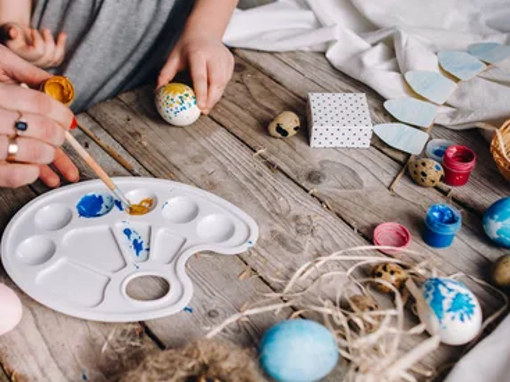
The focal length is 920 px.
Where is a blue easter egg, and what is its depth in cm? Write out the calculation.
Pixel: (298, 352)
Edge pixels: (259, 353), (338, 352)
Size in pixels = √((338 - 259)² + (353 - 352)²) = 79 px
Real size ≈ 5.5 cm
Distance from the camera = focal length · real size / size in pixels = 920 · 5.5 / 79 = 64.1 cm
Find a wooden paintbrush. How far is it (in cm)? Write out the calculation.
Pixel: (93, 165)
Edge pixels: (24, 84), (129, 209)
Size in pixels = √((129 - 24)² + (209 - 84)²) = 163 px
Real size ≈ 13.4 cm
Distance from the camera = focal length · real size / size in pixels = 920 · 13.4 / 163 = 75.6 cm
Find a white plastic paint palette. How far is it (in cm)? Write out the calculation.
Pixel: (118, 245)
Edge pixels: (2, 261), (257, 228)
Size in pixels = √((257 - 2)² + (261 - 228)²) = 257 px
Real size ≈ 20.8 cm
Distance from the camera = focal length · real size / size in pixels = 920 · 20.8 / 257 = 74.5 cm
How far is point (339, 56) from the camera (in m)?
0.924
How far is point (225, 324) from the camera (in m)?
0.675
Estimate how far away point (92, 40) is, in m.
1.014
